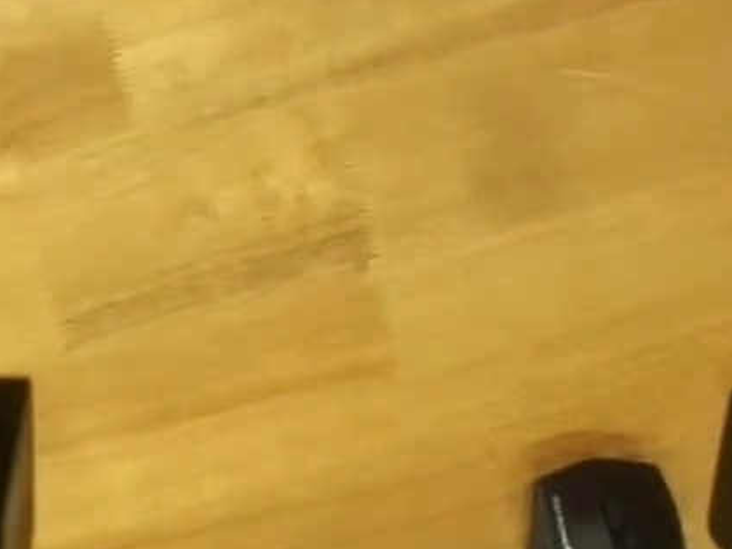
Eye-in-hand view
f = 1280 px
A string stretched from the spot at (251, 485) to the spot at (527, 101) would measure 199 millimeters.
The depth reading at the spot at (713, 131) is 577 millimeters.
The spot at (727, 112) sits 578 millimeters from the camera.
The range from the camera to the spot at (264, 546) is 550 millimeters.
